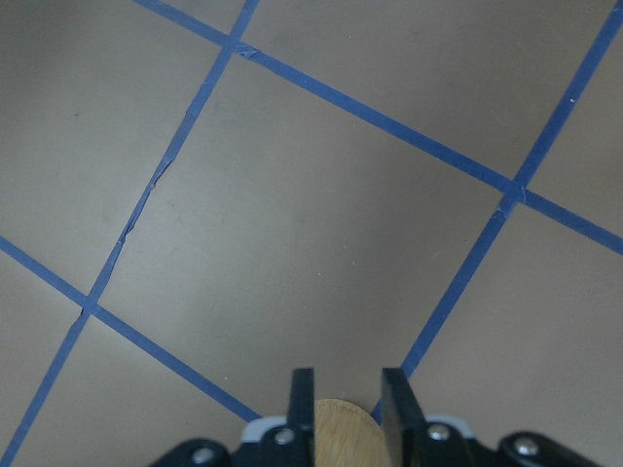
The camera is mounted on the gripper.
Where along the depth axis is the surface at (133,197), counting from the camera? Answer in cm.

36.6

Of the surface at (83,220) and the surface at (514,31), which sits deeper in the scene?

surface at (83,220)

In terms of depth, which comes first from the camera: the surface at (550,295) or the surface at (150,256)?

surface at (550,295)

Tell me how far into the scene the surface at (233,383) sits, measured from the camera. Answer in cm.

34.7

